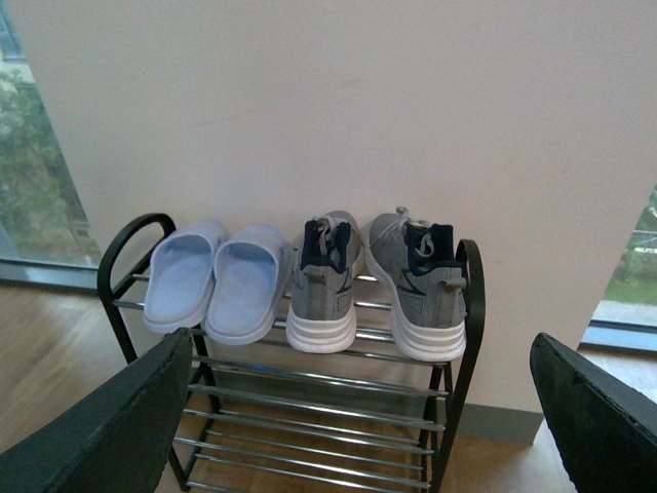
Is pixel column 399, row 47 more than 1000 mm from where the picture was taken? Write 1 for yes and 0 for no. 0
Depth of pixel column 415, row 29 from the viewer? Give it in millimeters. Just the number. 477
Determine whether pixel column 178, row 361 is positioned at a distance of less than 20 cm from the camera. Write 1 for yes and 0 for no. 1
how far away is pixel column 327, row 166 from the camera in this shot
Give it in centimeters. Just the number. 58.3
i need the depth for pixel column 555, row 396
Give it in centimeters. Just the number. 8.9
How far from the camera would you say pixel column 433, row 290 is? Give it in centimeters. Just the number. 41.4
